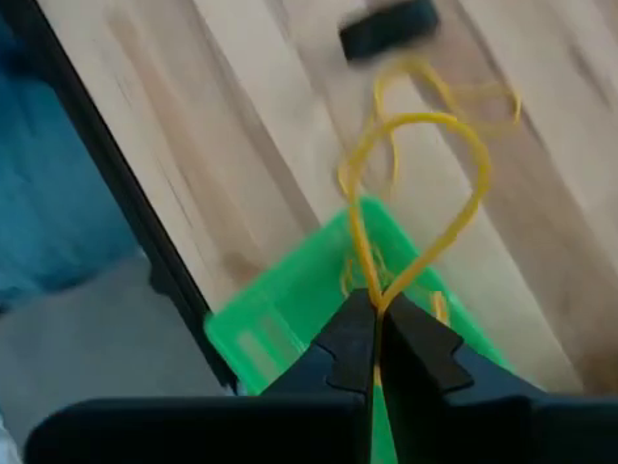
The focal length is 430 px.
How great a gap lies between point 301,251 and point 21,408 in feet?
5.594

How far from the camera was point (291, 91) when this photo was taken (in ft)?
0.844

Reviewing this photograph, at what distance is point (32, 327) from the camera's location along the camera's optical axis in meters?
1.436

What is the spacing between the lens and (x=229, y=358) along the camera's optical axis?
0.223 m

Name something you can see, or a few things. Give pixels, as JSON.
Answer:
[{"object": "yellow rubber band", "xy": [417, 194]}]

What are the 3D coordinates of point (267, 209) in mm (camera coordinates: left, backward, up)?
(25, -270, 14)

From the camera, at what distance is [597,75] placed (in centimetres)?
21.1

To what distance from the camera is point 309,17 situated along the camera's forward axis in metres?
0.249

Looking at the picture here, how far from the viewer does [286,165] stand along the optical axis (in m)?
0.264

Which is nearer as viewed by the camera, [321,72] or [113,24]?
[321,72]

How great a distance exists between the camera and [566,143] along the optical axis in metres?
0.219

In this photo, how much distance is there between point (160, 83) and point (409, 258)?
193mm

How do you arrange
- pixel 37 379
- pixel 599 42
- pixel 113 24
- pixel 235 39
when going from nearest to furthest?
pixel 599 42 → pixel 235 39 → pixel 113 24 → pixel 37 379

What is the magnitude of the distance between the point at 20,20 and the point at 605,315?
0.411 m

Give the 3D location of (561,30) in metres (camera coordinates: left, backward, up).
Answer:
(-0.133, -0.214, 0.106)

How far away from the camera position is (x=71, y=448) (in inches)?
1.42

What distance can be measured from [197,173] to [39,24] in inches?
5.92

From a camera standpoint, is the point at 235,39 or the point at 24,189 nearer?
the point at 235,39
